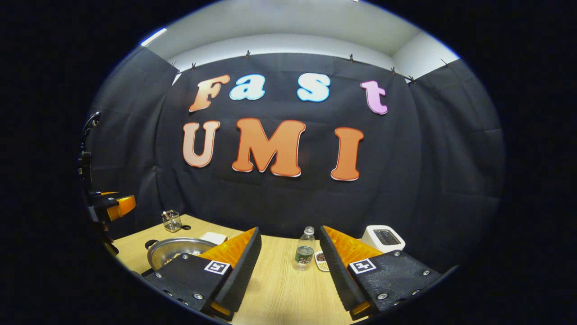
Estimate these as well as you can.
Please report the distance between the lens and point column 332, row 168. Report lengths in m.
0.702 m

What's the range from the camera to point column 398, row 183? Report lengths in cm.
67.4 cm

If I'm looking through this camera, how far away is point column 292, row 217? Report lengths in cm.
71.4 cm

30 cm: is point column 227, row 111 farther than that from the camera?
yes

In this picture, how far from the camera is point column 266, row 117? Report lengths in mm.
705 mm

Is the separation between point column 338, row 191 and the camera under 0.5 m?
no

